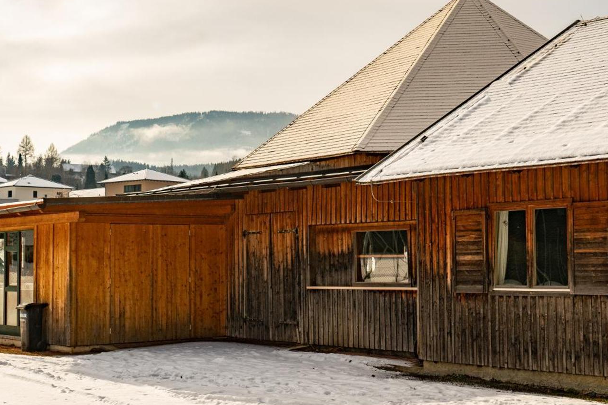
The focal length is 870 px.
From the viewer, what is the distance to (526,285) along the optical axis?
12063 mm

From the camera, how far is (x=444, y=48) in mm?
18923

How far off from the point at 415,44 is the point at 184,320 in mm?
8012

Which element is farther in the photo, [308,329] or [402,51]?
[402,51]

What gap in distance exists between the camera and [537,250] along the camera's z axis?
11.9 metres

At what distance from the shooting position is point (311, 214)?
654 inches

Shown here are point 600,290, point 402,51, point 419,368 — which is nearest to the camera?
point 600,290

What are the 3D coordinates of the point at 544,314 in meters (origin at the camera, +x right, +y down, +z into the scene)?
(3.28, 1.53, 11.74)

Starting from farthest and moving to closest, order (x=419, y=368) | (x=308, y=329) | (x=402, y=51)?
(x=402, y=51) → (x=308, y=329) → (x=419, y=368)

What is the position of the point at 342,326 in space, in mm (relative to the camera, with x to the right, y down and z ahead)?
(716, 2282, 15948)

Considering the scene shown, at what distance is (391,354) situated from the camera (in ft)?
49.4

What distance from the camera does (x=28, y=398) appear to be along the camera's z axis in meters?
11.3

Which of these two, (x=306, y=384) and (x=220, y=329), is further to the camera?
(x=220, y=329)

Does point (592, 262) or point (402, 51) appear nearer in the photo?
point (592, 262)

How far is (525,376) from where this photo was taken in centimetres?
1200

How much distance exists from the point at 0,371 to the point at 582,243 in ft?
29.9

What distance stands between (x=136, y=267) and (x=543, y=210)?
8426mm

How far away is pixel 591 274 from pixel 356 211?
213 inches

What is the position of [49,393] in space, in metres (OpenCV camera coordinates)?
(-3.38, 2.54, 11.70)

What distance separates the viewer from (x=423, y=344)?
525 inches

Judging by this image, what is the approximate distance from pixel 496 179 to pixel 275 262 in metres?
6.26

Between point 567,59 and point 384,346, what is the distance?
5789 mm

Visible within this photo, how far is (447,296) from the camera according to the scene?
13.0 meters
